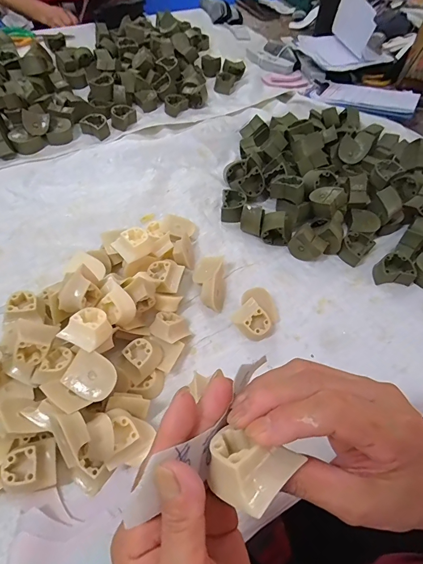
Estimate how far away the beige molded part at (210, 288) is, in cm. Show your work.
Edge pixels: (214, 256), (215, 312)
True span ≈ 7.6 cm
Span in pixels = √((215 − 214)² + (312 − 256)²) = 56 px
Focal length ≈ 340 px
Depth = focal length × true span / span in pixels = 340 × 7.6 / 56 = 46.1 cm
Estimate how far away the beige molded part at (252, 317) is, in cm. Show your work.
Edge pixels: (267, 291), (245, 336)
True span ≈ 6.5 cm
Span in pixels = √((267 − 245)² + (336 − 291)²) = 50 px
Depth = focal length × true span / span in pixels = 340 × 6.5 / 50 = 44.2 cm
